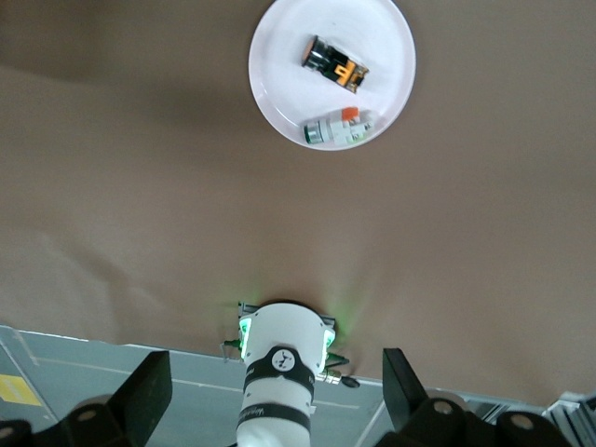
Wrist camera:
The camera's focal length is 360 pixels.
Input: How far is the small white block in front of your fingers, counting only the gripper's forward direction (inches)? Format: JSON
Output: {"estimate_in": 10.9}
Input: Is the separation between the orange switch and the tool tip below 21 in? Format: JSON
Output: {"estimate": true}
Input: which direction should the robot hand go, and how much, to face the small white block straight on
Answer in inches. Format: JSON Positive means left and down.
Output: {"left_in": -2.3, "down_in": -5.6}
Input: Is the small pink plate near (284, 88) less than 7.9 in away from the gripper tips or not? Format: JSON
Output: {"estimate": false}
